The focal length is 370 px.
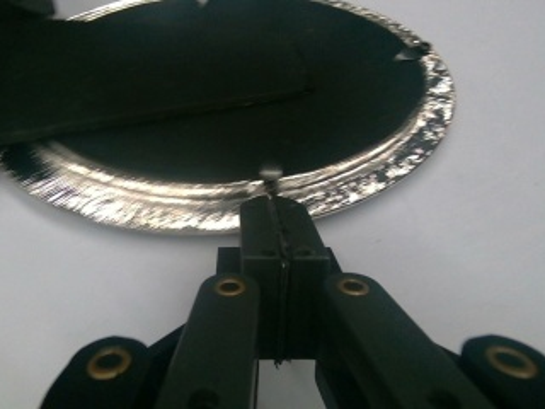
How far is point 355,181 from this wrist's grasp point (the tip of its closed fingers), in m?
0.029

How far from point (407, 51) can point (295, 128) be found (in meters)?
0.083

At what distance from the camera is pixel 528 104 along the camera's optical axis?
0.597 ft

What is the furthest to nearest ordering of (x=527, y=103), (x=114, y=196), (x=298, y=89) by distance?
(x=527, y=103), (x=298, y=89), (x=114, y=196)

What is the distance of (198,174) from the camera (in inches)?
4.16

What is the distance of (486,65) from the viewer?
0.194 m

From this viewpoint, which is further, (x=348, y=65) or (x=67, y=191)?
(x=348, y=65)

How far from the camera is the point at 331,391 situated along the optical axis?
2.72 inches

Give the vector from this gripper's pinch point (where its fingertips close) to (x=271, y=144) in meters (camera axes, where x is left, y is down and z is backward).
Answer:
(-0.001, -0.026, -0.006)

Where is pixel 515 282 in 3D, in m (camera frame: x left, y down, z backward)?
(-0.081, 0.026, -0.132)

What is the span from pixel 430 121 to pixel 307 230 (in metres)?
0.084

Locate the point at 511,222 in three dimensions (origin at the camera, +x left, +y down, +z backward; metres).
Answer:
(-0.088, 0.007, -0.145)

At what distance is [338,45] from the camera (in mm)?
170

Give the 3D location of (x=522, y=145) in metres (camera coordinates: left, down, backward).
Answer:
(-0.105, -0.025, -0.167)

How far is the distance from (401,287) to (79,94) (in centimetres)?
12.5

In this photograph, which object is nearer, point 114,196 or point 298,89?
point 114,196

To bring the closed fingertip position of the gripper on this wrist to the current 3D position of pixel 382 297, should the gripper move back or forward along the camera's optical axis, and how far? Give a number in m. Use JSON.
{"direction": "back", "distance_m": 0.046}

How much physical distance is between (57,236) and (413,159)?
0.378ft

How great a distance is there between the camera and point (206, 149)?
0.114 metres

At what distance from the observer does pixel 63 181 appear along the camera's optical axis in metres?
0.102

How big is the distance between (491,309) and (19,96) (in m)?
0.172

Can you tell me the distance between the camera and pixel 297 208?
0.305 ft

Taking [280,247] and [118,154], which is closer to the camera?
[280,247]

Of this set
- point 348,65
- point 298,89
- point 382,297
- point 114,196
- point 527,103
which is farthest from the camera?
point 527,103

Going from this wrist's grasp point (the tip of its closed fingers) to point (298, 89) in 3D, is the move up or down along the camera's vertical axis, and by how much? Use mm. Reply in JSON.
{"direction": "up", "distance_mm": 49}

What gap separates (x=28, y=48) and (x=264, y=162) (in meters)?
0.115

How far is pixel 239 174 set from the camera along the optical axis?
4.22 inches
